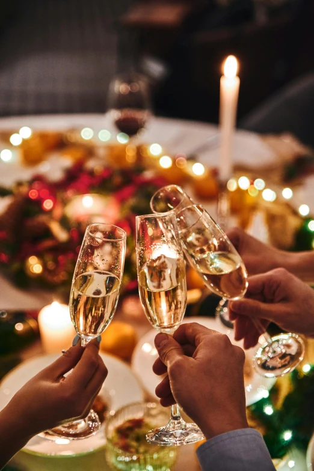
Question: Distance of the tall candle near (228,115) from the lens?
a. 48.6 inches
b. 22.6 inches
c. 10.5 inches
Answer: a

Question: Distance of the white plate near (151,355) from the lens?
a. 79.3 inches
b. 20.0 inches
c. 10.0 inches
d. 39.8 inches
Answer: d

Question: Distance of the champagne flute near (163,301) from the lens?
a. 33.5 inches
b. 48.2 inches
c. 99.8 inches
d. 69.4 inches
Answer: a

